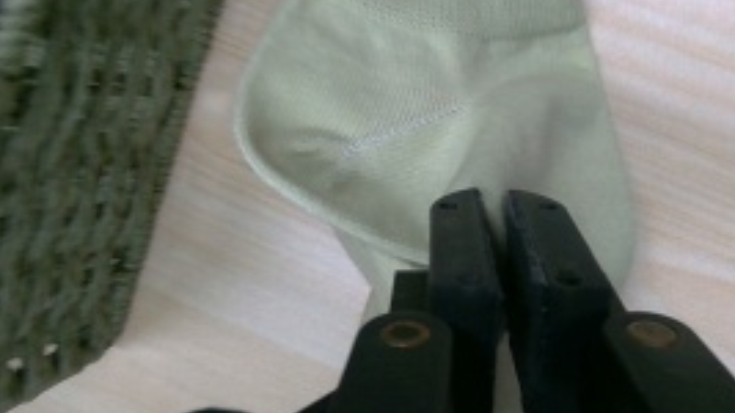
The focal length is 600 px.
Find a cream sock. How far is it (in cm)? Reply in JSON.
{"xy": [422, 86], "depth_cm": 16.3}
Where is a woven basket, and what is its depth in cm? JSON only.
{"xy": [17, 141], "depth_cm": 11.6}
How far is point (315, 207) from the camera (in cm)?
16.5
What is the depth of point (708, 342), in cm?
16.8
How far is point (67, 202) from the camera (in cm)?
13.8
